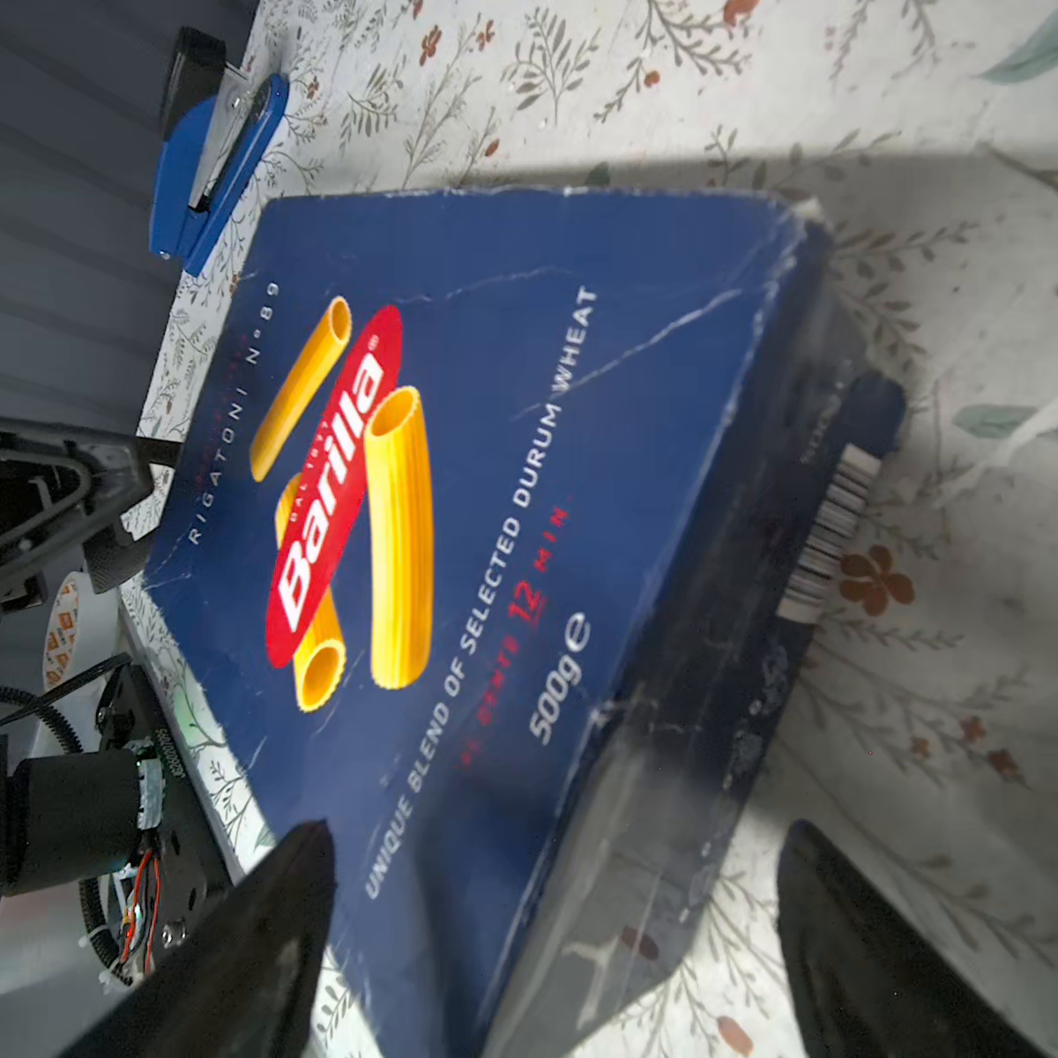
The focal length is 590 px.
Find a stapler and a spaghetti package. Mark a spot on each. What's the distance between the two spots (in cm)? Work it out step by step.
Stapler: at (223, 108), depth ≈ 38.5 cm
Spaghetti package: at (546, 424), depth ≈ 9.8 cm
Difference across the image ≈ 31.7 cm
Depth difference = 38.5 - 9.8 = 28.7 cm
Distance = √(difference across the image² + depth difference²) = √(31.7² + 28.7²) = 42.8 cm
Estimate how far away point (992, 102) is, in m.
0.127
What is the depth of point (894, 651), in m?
0.124
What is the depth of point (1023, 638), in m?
0.111
